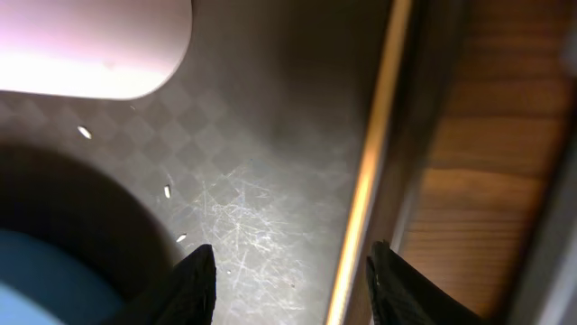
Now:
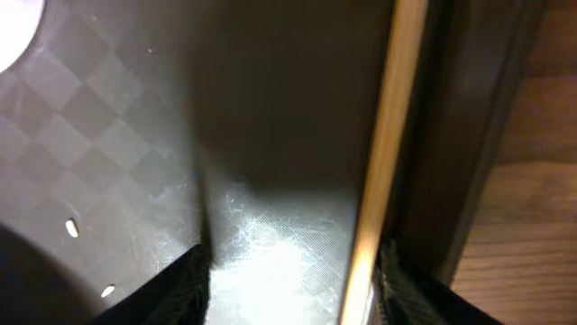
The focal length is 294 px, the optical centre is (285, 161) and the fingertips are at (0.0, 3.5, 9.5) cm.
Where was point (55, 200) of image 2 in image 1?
[160, 172]
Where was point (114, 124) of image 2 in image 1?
[208, 125]
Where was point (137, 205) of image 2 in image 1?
[212, 179]
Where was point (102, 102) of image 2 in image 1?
[203, 114]
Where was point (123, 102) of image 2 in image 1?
[215, 115]
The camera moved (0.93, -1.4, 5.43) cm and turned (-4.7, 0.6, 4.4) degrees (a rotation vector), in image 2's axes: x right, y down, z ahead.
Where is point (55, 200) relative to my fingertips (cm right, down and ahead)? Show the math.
In image 1: (160, 172)
Lens distortion: small
With the camera's turn undone = (160, 172) rotated by (4.7, -0.6, -4.4) degrees = (157, 158)
Parallax in x = 157 - 55 = 102 px
Pixels from centre = 157 - 285 = -128 px
Depth = (focal length × move right - pixels from centre × move ahead) / parallax = (294 × 0.93 - (-128) × 5.43) / 102 = (273.42 - (-695.04)) / 102 = 968.46 / 102 = 9.5 cm
Right of the camera ≈ -7.6 cm
Down from the camera ≈ 1.3 cm
From the fingertips = (right, down, depth) - fingertips = (-7.6, 1.3, 9.5) - (0.0, 3.5, 9.5) = (-7.6, -2.2, 0.0) cm
Between the fingers? no
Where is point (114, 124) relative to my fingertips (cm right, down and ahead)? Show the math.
In image 1: (208, 125)
Lens distortion: small
With the camera's turn undone = (208, 125) rotated by (4.7, -0.6, -4.4) degrees = (200, 106)
Parallax in x = 200 - 114 = 86 px
Pixels from centre = 200 - 285 = -85 px
Depth = (focal length × move right - pixels from centre × move ahead) / parallax = (294 × 0.93 - (-85) × 5.43) / 86 = (273.42 - (-461.55)) / 86 = 734.97 / 86 = 8.5 cm
Right of the camera = (x - centre x) × depth / focal length = (114 - 285) × 8.5 / 294 = -4.9 cm
Down from the camera = (y - centre y) × depth / focal length = (124 - 161) × 8.5 / 294 = -1.1 cm
From the fingertips = (right, down, depth) - fingertips = (-4.9, -1.1, 8.5) - (0.0, 3.5, 9.5) = (-4.9, -4.6, -1.0) cm
Between the fingers? no
